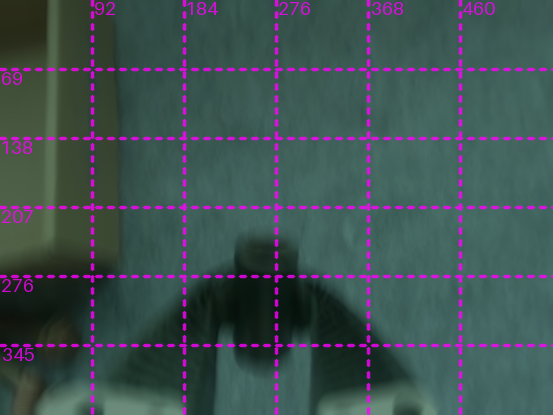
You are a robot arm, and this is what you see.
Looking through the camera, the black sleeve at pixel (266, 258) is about 106 mm away.
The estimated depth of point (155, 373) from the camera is 82 mm.
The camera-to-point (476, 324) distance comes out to 172 mm.
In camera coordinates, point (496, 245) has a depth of 180 mm.
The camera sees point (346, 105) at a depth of 205 mm.
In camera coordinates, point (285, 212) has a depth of 193 mm.
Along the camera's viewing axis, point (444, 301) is 176 mm out.
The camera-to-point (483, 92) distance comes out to 200 mm.
